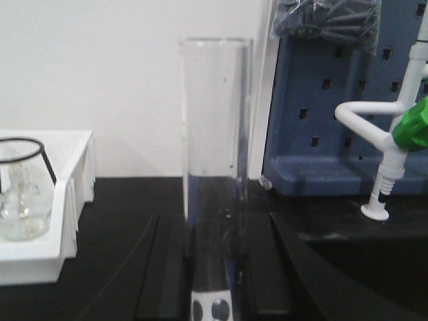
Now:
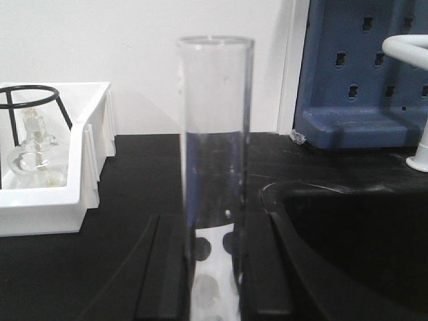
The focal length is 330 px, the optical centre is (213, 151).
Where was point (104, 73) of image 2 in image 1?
[86, 120]
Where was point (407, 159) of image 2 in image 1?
[362, 207]
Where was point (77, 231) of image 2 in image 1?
[55, 281]
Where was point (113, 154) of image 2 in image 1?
[91, 199]
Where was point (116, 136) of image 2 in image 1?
[95, 181]
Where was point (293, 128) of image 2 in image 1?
[262, 173]
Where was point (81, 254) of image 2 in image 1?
[58, 304]
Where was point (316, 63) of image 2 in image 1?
[282, 117]
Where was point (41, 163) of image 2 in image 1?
[23, 212]
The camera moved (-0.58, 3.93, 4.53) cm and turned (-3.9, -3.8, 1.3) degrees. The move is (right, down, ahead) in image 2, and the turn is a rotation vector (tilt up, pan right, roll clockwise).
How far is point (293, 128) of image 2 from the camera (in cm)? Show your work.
Match in image 1: (262, 173)
Lens distortion: small
With the camera's turn undone = (262, 173) rotated by (3.9, 3.8, -1.3) degrees = (285, 149)
Disparity in y = 149 - 128 = 21 px
Pixels from centre = 149 - 151 = -2 px
Depth = (focal length * move down - pixels from centre * move ahead) / disparity = (330 * 3.93 - (-2) * 4.53) / 21 = (1296.9 - (-9.06)) / 21 = 1305.96 / 21 = 62.2 cm
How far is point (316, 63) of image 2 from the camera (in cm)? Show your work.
Match in image 1: (282, 117)
Lens distortion: small
With the camera's turn undone = (282, 117) rotated by (3.9, 3.8, -1.3) degrees = (305, 91)
Disparity in y = 91 - 63 = 28 px
Pixels from centre = 91 - 151 = -60 px
Depth = (focal length * move down - pixels from centre * move ahead) / disparity = (330 * 3.93 - (-60) * 4.53) / 28 = (1296.9 - (-271.8)) / 28 = 1568.7 / 28 = 56.0 cm
